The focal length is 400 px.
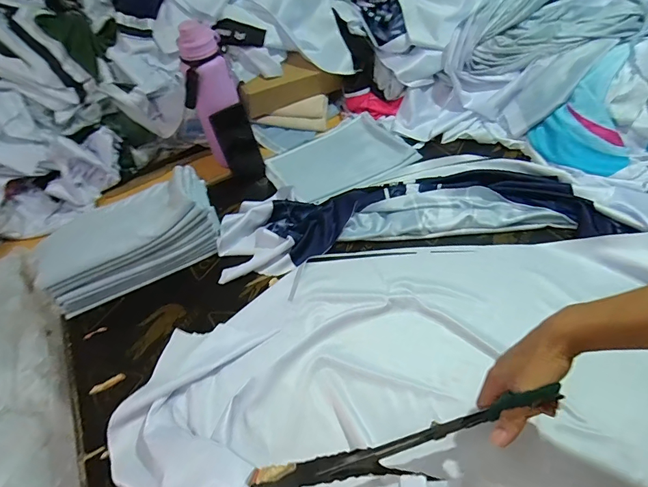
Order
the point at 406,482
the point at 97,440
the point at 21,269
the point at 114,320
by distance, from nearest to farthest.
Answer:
the point at 406,482, the point at 97,440, the point at 114,320, the point at 21,269

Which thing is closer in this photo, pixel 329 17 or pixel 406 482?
pixel 406 482

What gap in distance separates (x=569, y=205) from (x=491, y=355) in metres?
0.34

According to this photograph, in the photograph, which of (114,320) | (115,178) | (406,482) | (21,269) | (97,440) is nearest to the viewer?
(406,482)

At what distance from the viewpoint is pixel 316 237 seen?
0.74m

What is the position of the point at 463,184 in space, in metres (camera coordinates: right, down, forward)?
(0.275, -0.117, 0.785)

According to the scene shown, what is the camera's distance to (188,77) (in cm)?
72.6

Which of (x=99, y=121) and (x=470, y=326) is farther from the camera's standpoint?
(x=99, y=121)

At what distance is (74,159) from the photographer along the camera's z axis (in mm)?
814

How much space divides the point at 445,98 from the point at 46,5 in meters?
0.86

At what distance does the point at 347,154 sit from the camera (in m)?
0.90

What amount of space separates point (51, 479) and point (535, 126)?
43.13 inches

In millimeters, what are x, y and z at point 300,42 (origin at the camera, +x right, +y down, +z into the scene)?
(-54, -461, 916)

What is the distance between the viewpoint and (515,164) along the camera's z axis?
2.698 ft

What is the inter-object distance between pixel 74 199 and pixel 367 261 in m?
0.61

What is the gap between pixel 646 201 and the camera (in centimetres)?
69.1

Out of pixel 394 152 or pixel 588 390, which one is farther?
pixel 394 152

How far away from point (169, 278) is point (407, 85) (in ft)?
2.21

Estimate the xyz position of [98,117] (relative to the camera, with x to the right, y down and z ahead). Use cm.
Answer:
(-45.3, -25.3, 79.8)

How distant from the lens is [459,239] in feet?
2.38

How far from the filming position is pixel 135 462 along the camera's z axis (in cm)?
52.0

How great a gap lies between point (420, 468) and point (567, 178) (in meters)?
0.59

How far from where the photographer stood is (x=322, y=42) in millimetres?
928
